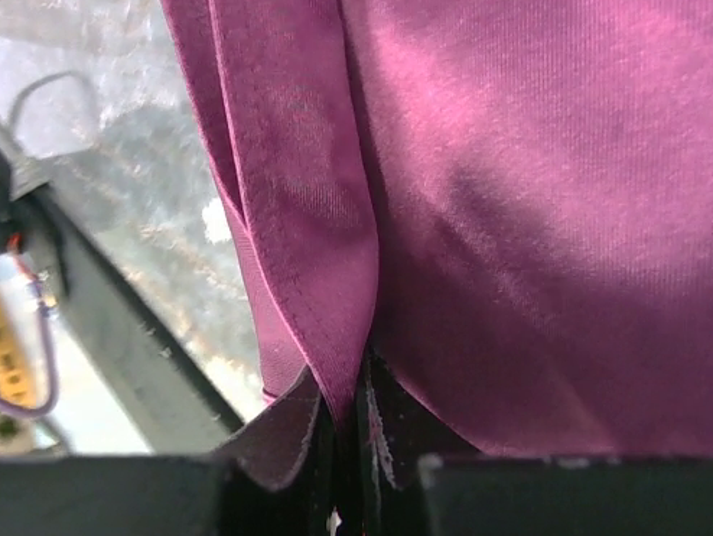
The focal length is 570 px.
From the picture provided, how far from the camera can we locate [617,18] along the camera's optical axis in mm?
81

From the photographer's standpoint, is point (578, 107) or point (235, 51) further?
point (235, 51)

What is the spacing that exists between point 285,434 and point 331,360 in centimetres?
2.8

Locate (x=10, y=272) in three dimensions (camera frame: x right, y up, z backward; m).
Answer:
(-0.370, -0.005, -0.599)

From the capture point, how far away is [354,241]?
0.422ft

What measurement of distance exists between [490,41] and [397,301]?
64 mm

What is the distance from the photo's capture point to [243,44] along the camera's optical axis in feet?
0.40

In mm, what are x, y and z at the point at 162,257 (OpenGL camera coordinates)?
(-85, 4, -246)

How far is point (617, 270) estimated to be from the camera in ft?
0.31

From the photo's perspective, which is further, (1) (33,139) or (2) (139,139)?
(1) (33,139)

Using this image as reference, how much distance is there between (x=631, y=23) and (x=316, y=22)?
6.7 cm

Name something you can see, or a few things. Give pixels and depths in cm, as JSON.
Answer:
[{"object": "napkin", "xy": [591, 187], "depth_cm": 9.3}]

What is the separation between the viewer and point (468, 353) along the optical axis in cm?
12.8

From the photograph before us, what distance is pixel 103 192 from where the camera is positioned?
0.28m

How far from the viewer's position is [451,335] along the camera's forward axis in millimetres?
130

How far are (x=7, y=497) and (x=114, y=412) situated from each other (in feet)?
1.41

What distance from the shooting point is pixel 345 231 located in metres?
0.13

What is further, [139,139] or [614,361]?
[139,139]
